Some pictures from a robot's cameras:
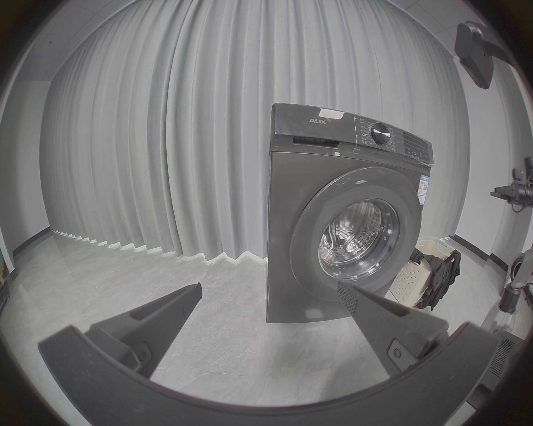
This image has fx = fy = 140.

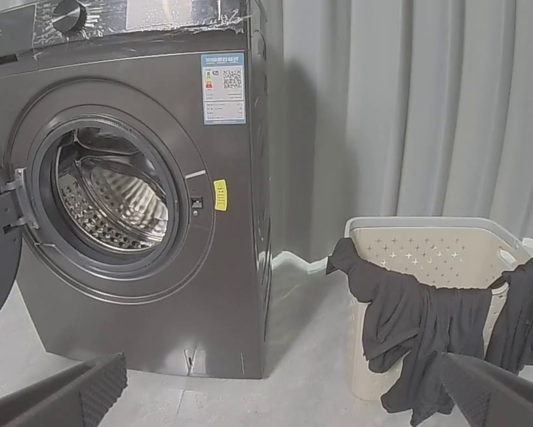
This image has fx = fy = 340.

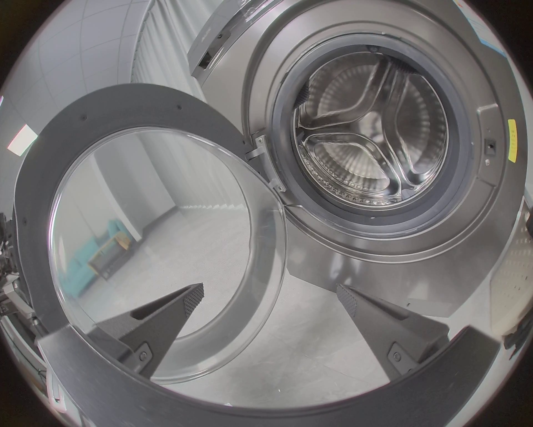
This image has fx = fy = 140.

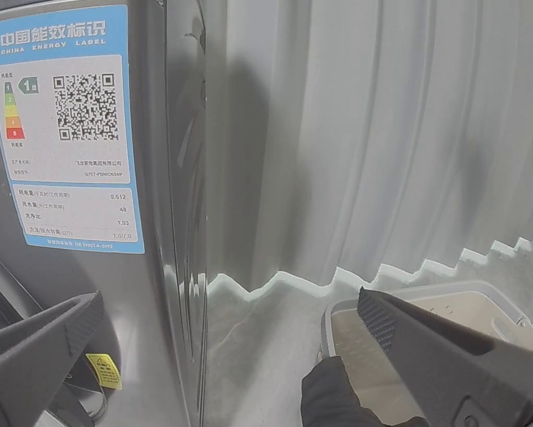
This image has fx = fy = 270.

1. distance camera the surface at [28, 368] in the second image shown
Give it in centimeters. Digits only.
77.5
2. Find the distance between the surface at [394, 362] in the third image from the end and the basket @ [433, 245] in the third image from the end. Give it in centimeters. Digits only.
33.2
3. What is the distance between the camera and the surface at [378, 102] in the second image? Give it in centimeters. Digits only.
101.9
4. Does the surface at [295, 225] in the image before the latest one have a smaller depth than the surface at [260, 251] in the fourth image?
yes
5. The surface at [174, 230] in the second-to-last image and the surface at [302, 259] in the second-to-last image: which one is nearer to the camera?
surface at [302, 259] in the second-to-last image
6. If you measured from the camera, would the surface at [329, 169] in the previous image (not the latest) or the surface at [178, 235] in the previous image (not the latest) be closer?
surface at [329, 169] in the previous image (not the latest)
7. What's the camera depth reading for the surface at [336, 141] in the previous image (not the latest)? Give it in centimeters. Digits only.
43.7
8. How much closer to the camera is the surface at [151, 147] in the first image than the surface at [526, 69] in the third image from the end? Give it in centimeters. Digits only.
20.2
